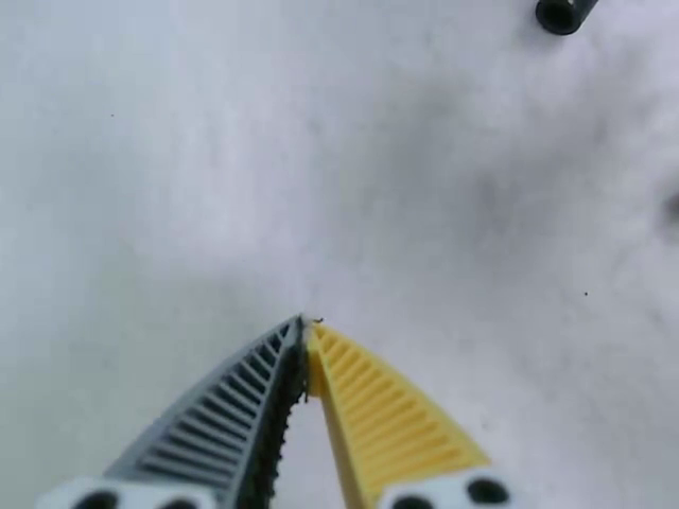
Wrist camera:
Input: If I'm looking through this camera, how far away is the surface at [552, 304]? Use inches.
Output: Roughly 6.3 inches.
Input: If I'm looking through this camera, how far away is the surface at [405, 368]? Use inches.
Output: Roughly 6.4 inches.
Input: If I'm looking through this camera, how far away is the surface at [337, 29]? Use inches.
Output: Roughly 7.0 inches.
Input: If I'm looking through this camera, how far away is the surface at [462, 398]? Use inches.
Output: Roughly 6.3 inches.
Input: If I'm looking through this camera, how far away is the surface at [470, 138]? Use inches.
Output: Roughly 6.6 inches.
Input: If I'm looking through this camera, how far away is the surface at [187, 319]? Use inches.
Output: Roughly 6.7 inches.
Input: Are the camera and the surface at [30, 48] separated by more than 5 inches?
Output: Yes.
